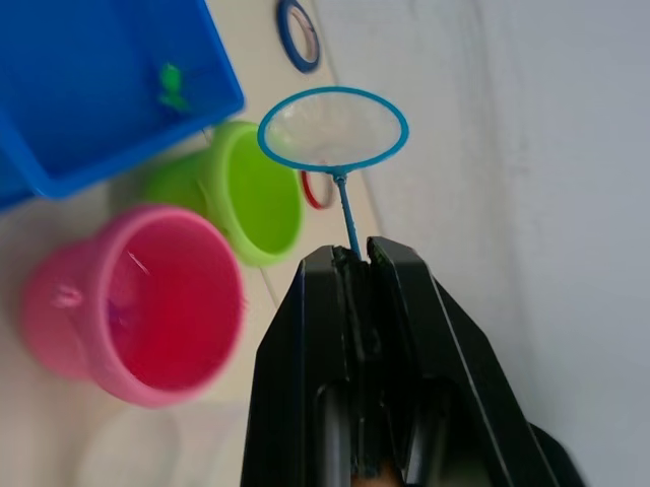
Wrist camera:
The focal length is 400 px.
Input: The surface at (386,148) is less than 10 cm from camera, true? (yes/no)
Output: No
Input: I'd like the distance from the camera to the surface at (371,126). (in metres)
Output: 0.197 m
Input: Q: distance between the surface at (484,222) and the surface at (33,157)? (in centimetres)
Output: 69.7 cm
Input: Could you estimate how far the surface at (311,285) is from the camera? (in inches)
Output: 2.7 in
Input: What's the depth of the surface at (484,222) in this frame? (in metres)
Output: 0.732 m
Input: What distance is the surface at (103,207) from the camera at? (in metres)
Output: 0.264 m
